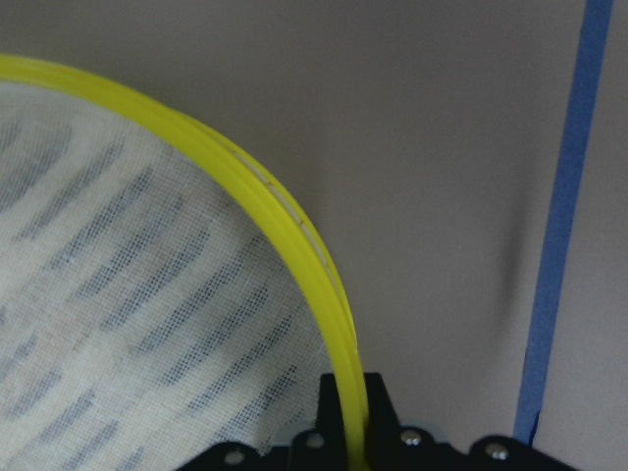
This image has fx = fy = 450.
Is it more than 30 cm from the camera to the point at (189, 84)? no
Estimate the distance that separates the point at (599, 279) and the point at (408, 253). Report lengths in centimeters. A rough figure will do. 8 cm
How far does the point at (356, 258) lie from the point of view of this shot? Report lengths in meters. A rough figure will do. 0.18 m
